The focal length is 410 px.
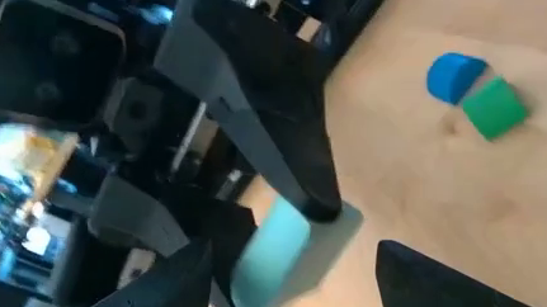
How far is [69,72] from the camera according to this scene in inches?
5.80

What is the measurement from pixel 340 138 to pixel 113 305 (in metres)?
0.373

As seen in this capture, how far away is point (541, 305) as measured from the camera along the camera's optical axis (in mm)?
206

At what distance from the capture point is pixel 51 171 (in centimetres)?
199.8

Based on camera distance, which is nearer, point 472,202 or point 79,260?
point 79,260

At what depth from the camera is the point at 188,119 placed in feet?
0.532

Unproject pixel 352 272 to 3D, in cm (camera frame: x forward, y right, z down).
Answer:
(31.9, 6.2, 9.3)

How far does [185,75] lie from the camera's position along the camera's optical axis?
0.130 m

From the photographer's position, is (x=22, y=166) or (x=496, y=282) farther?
(x=22, y=166)

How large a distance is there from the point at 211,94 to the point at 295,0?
0.063m

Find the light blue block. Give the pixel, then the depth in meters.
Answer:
[273,256], 0.098 meters

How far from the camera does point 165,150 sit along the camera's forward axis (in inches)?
6.44

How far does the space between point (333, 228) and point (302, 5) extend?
0.102 metres

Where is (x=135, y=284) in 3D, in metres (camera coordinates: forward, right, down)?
(0.074, -0.026, 0.024)

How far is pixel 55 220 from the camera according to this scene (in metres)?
2.211

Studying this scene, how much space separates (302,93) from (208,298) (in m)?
0.074

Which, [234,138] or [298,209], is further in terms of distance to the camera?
[234,138]

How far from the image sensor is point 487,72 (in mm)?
314
